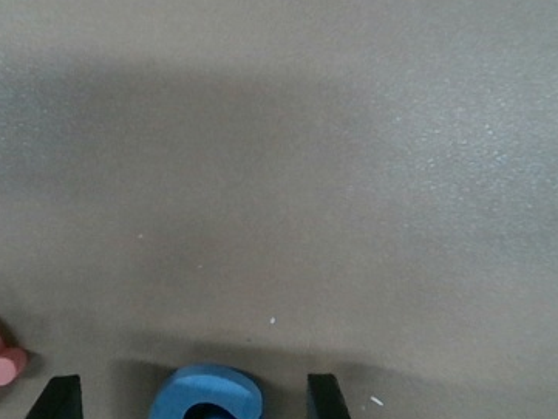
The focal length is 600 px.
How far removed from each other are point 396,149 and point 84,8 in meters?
0.090

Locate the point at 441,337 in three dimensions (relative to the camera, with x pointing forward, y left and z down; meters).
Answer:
(0.163, -0.042, 0.034)

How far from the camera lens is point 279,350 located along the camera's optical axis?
164 mm

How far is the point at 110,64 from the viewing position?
15.5 cm

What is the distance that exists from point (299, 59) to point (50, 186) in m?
0.075

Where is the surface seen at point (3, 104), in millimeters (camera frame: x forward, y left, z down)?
(157, 75, -29)

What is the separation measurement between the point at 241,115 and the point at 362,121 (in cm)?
3.1

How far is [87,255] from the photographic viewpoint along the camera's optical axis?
0.529 feet

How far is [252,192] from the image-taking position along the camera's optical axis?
0.521ft

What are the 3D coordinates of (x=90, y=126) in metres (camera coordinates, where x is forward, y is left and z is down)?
(0.157, 0.051, -0.023)

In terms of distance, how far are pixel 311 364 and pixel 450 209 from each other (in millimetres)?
55

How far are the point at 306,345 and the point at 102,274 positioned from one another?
0.059 m

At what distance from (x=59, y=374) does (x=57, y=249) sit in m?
0.036

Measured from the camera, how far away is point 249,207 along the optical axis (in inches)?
6.27

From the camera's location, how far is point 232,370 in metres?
0.164

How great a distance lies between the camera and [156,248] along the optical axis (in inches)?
6.33

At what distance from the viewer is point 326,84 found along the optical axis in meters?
0.155

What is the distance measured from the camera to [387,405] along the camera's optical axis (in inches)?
6.50
